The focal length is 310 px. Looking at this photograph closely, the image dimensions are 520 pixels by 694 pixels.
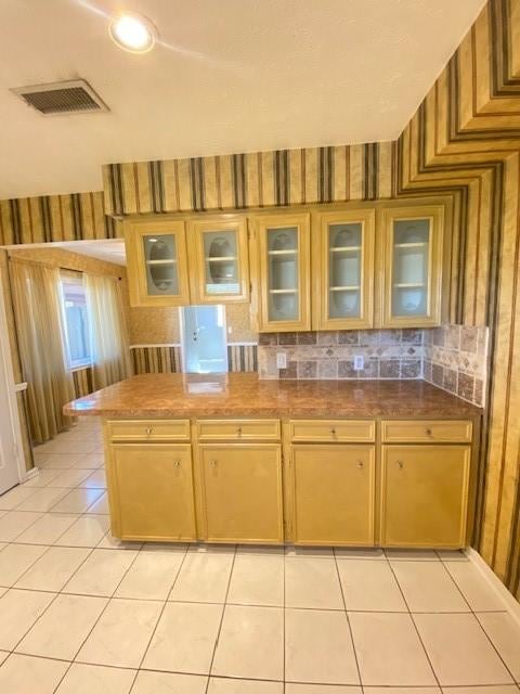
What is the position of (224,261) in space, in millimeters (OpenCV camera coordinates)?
(-245, -593, 2188)

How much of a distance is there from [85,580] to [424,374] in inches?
101

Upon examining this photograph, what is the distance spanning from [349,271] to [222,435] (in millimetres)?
1356

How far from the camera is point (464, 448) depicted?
1777 millimetres

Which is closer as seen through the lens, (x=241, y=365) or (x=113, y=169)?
(x=113, y=169)

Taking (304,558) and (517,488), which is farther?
(304,558)

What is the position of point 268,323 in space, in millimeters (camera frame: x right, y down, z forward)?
(56, -161, 2166)

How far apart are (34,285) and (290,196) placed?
3.42 meters

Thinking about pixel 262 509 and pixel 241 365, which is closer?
pixel 262 509

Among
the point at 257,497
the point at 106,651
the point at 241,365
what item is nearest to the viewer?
the point at 106,651

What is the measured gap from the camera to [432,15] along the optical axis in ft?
3.50

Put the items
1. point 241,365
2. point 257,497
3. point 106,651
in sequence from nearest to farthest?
point 106,651
point 257,497
point 241,365

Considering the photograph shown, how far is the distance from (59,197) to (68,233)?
0.28m

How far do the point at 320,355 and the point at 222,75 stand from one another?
1.75 meters

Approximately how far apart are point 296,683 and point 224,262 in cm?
220

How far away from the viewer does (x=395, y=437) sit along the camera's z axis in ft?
5.92

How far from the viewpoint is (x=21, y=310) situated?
3576 millimetres

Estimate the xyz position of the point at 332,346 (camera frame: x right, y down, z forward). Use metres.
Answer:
(0.55, 0.00, 2.40)

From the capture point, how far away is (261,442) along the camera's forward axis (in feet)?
6.16

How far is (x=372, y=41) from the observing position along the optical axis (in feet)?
3.83

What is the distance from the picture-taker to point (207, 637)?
1474 mm

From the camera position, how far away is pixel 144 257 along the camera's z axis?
2209mm

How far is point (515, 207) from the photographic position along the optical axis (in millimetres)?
1487
